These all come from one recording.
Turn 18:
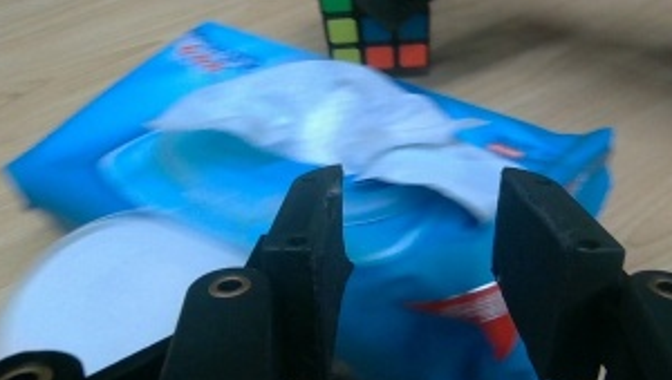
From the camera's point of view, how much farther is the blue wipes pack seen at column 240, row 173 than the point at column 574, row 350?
I'd say 9.2cm.
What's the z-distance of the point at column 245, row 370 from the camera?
5.5cm.
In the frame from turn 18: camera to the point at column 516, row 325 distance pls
Looks like 8.8cm.
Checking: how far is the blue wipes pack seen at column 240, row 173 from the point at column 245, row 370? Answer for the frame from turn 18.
The distance is about 11.6cm.
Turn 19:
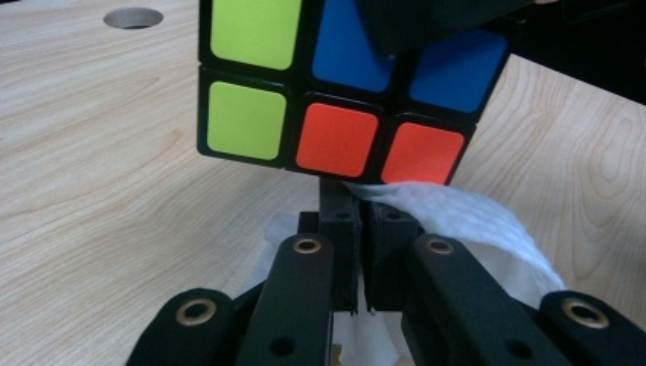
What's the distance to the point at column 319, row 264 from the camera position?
It's 6.6cm away.
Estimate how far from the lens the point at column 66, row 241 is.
That's 14.7cm.
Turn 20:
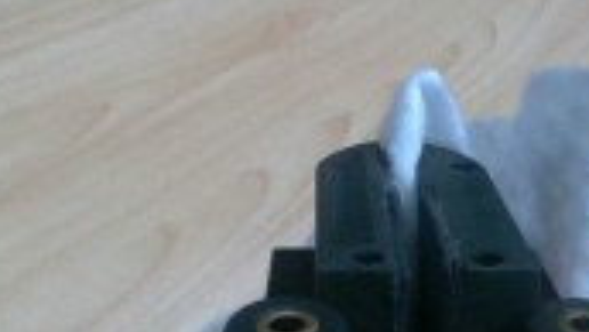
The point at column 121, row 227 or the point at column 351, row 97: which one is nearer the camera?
The closer one is the point at column 121, row 227.
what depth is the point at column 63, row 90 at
Close to 28.6cm.
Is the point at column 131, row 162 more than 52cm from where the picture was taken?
no
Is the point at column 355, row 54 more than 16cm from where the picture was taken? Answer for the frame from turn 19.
no
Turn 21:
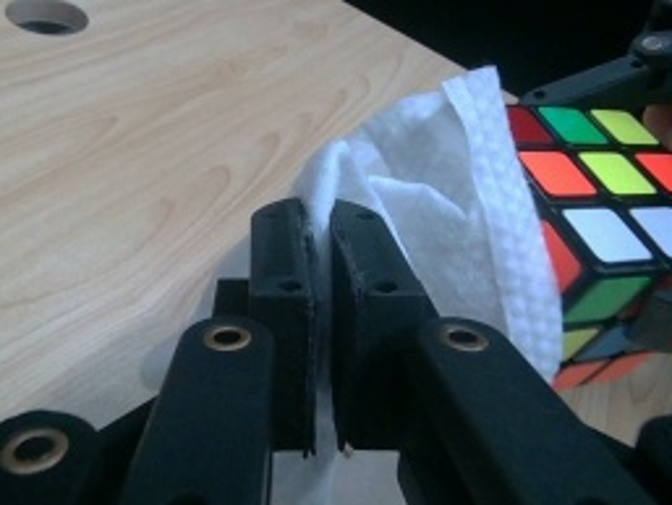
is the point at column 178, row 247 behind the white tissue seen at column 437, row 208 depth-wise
yes
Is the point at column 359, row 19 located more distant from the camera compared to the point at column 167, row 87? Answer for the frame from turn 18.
yes
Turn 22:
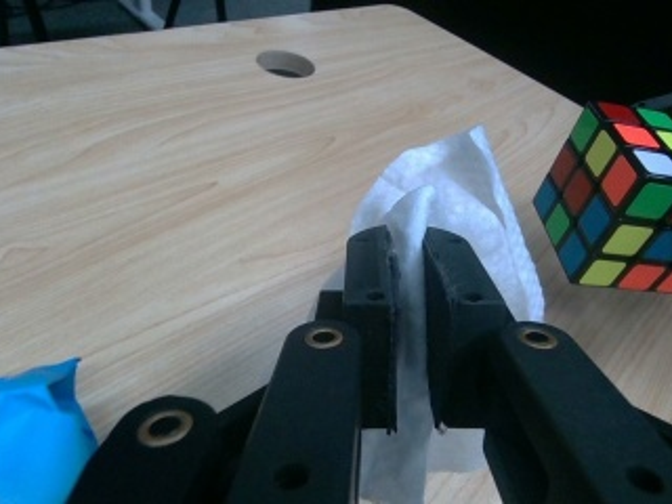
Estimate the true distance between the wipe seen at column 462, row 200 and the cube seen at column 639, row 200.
~8.1cm
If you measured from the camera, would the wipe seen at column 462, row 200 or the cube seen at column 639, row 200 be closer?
The wipe is closest.
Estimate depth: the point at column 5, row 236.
21.8cm or so.
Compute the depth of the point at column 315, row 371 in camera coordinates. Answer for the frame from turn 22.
The camera is 6.3cm from the point at column 315, row 371.
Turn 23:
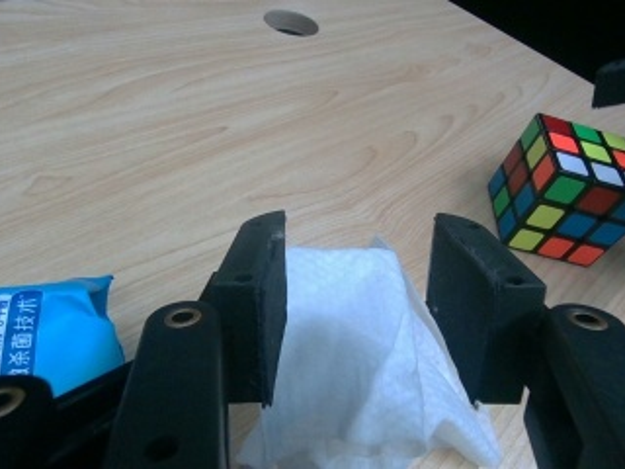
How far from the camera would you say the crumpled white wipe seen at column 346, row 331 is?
Close to 11.3cm.
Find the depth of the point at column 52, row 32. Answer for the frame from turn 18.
Roughly 36.4cm from the viewpoint.
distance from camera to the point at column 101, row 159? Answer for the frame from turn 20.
Depth: 26.1cm.
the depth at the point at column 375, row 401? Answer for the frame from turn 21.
8.0cm, roughly.
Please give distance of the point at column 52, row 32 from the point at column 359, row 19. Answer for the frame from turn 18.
Around 24.4cm, point to point.
